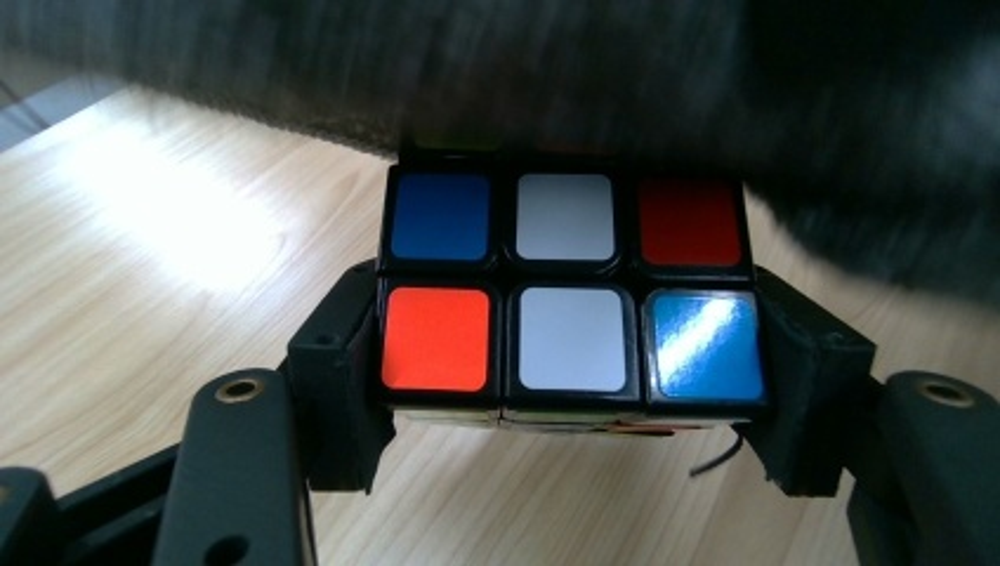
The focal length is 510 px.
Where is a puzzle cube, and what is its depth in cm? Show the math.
Pixel: (564, 288)
Edges: (382, 288), (754, 302)
Span in the image = sqrt((754 - 382)**2 + (302 - 288)**2) = 372 px
Actual span ~ 6.0 cm
Distance from the camera = focal length * actual span / span in the image = 510 * 6.0 / 372 = 8.2 cm
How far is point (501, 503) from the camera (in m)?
0.15
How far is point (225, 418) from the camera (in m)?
0.07
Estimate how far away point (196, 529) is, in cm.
5.0
